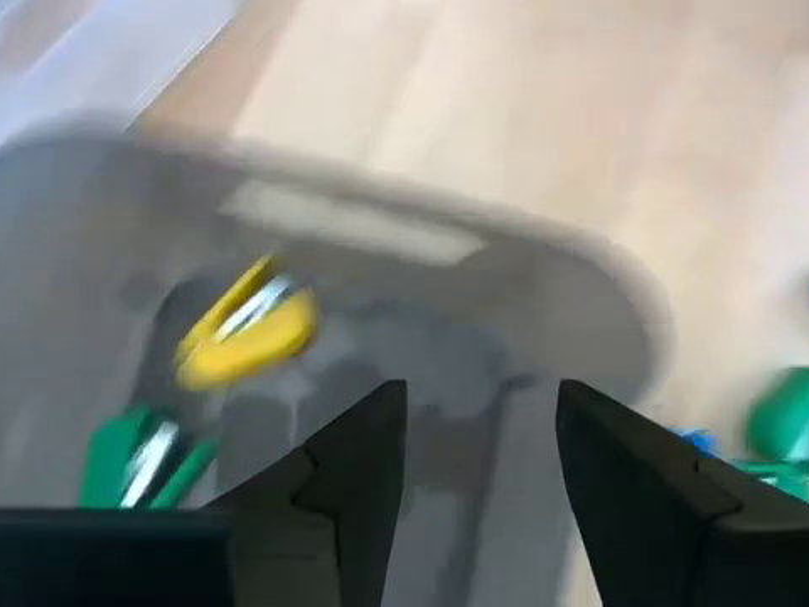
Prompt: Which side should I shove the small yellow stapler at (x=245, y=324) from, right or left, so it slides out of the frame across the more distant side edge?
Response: left

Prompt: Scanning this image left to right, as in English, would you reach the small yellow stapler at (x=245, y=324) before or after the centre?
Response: before

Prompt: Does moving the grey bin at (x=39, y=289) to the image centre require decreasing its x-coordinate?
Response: no

